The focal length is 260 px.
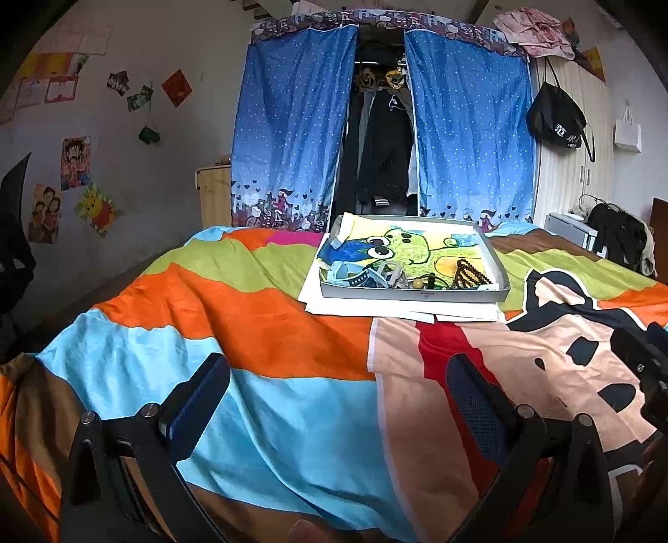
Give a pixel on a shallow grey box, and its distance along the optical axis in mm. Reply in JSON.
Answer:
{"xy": [413, 293], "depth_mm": 409}

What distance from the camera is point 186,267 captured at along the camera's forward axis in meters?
0.494

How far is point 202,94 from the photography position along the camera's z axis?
1.895 metres

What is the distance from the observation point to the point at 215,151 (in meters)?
2.277

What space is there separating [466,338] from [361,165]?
101.1 cm

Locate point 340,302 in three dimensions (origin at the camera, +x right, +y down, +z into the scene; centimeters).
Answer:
(0.8, 3.6, 44.1)

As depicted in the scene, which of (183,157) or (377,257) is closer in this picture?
(377,257)

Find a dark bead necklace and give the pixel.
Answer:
(470, 274)

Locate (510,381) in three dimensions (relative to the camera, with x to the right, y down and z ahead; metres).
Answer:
(0.258, 0.147, 0.292)

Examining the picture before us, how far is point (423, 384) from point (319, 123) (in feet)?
3.953

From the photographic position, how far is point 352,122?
1079 millimetres

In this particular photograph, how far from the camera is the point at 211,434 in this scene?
0.187 metres

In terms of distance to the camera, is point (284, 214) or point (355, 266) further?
point (284, 214)

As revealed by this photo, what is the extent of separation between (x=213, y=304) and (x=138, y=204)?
1958 mm

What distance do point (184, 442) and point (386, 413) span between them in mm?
245

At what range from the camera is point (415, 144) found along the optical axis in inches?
43.30

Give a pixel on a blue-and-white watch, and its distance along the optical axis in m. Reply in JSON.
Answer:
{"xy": [355, 278], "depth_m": 0.423}

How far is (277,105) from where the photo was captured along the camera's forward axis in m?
1.080

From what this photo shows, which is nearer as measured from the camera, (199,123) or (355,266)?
(355,266)

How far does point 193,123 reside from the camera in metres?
1.932
